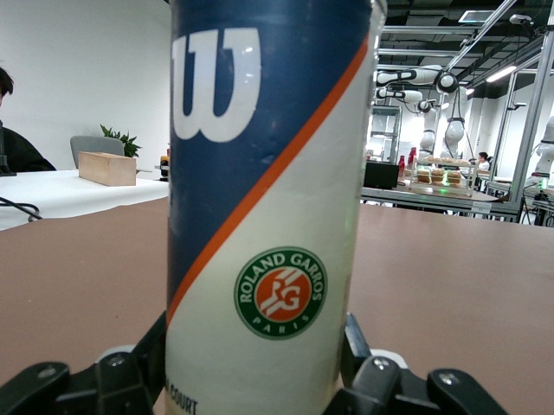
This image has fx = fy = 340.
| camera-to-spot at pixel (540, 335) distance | 0.334 m |
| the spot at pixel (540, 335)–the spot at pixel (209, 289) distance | 0.378 m |
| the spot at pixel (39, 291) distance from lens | 0.329 m |
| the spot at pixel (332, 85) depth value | 0.094 m |
